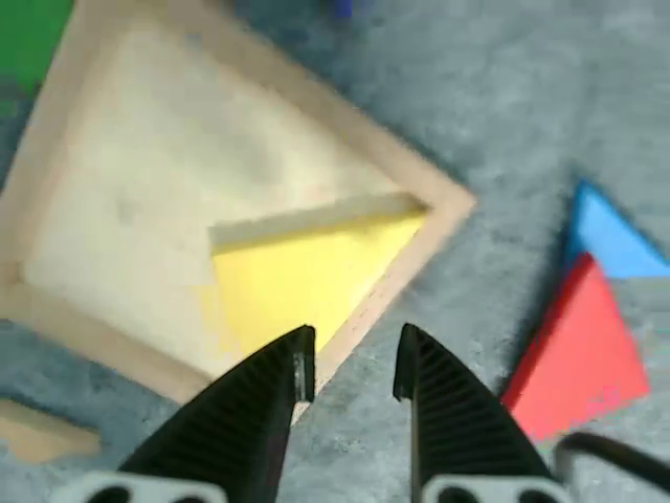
How far is the surface at (611, 320) located from the surface at (485, 118), in cm? Number only.
8.0
What's the z-distance of the surface at (397, 298) from the camera, in cm? Number only.
16.6
Please tell me the depth of the surface at (185, 158) as seen from the camera. (Unit: cm) Number only.
14.6
closest to cam between the surface at (611, 320) and the surface at (229, 84)?
surface at (229, 84)
10 centimeters: is the surface at (624, 196) farther than that from the camera? Answer yes or no.
yes
I want to know how far the surface at (485, 118) is from the camera. (Unit: cm) Number only.
14.2
Roughly how far is the surface at (229, 84) from the surface at (85, 226) in the actual scene, in cm? Number only.
6.8
